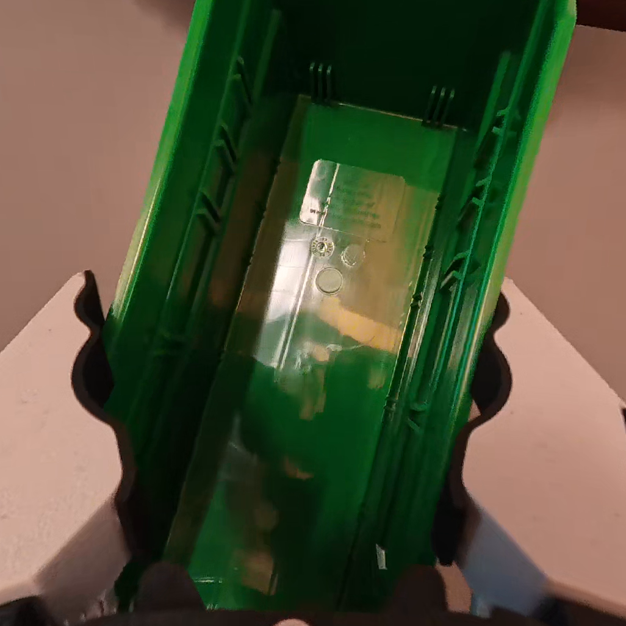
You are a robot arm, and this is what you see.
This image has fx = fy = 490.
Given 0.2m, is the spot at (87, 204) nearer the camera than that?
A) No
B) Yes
A
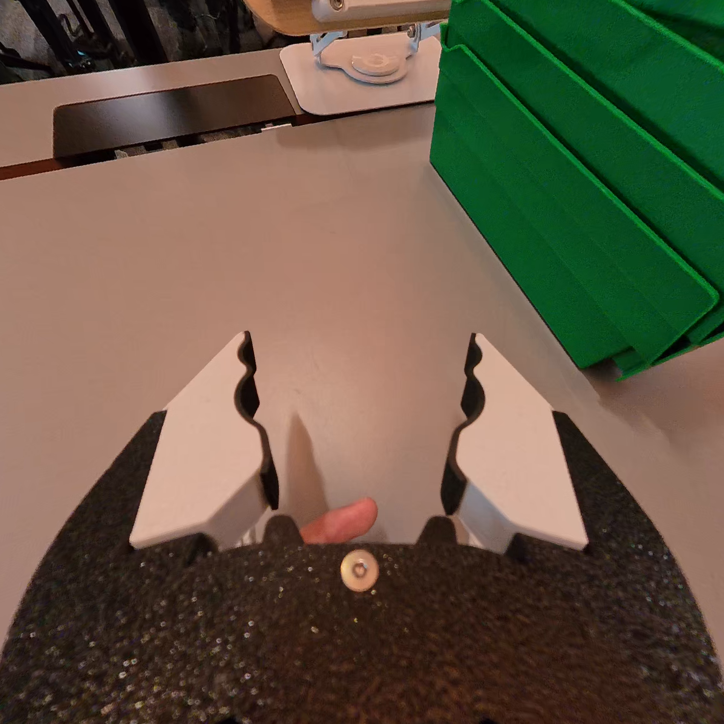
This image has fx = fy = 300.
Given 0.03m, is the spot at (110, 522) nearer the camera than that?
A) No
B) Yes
A
